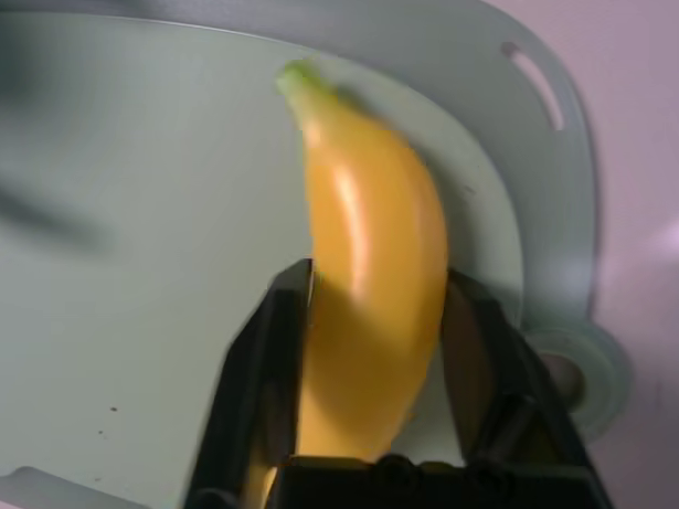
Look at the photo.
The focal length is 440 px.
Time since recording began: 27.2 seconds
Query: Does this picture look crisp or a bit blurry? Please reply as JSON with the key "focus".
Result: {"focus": "a bit blurry"}
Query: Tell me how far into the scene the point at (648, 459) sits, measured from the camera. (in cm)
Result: 13.2 centimetres or so.
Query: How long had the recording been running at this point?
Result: The recording had been running for 27.2 seconds.
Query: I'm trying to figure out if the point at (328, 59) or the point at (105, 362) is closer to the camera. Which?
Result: The point at (328, 59) is closer to the camera.
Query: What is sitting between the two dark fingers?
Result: A yellow banana
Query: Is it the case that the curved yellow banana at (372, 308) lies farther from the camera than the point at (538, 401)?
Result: yes
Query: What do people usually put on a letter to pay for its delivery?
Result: A postage stamp
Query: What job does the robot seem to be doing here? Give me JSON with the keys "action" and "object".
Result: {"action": "grasping", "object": "banana"}
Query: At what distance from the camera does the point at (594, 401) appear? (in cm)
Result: 13.1 centimetres.
